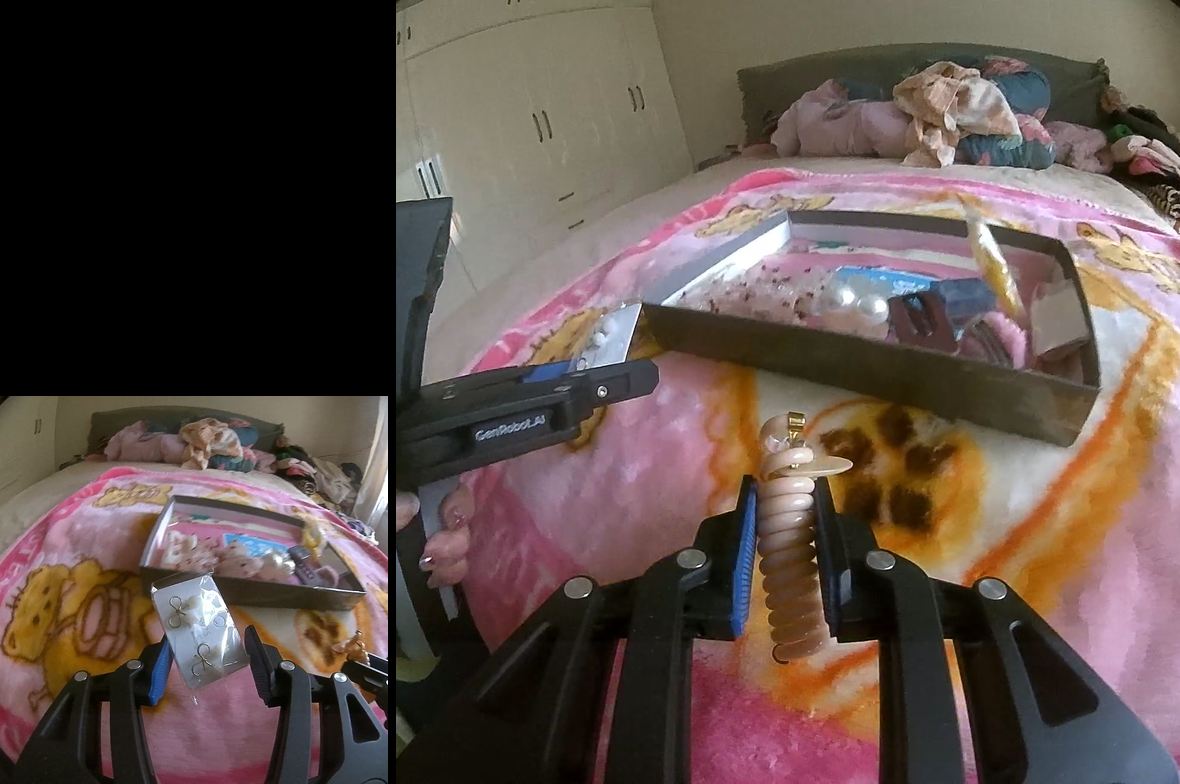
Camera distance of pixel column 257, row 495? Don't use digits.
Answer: five hundred thirty-five millimetres
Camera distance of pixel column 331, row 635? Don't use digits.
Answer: one hundred sixty-nine millimetres
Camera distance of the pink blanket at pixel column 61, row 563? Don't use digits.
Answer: two hundred seven millimetres
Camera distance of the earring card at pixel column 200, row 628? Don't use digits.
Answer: one hundred three millimetres
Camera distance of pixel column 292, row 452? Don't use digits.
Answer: one thousand one hundred ninety-nine millimetres
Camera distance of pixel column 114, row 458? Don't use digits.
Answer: one thousand seventy-five millimetres
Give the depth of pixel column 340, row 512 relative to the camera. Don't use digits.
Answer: one thousand two hundred twenty millimetres
